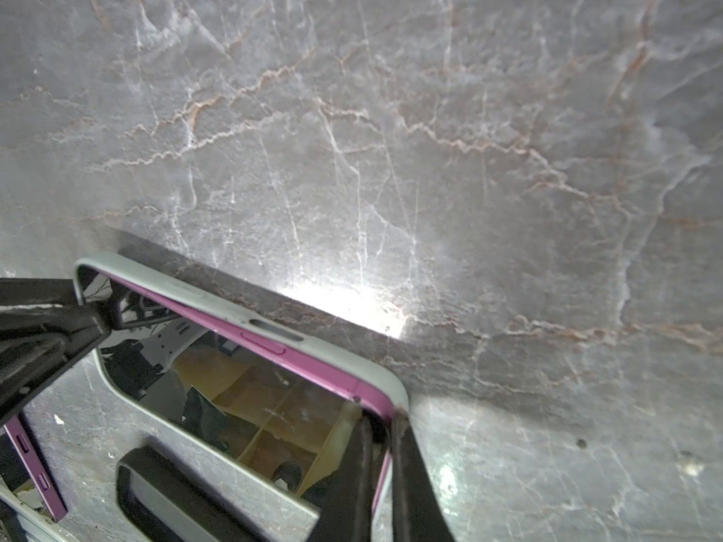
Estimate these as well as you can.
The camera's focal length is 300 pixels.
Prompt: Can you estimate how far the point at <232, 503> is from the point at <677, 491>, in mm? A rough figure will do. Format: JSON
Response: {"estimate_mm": 197}

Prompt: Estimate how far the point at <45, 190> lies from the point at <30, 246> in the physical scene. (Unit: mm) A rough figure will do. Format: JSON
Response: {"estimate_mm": 41}

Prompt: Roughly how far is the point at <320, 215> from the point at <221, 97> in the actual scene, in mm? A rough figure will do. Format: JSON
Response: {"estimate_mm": 46}

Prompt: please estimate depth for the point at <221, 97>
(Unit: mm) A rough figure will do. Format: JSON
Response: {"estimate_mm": 97}

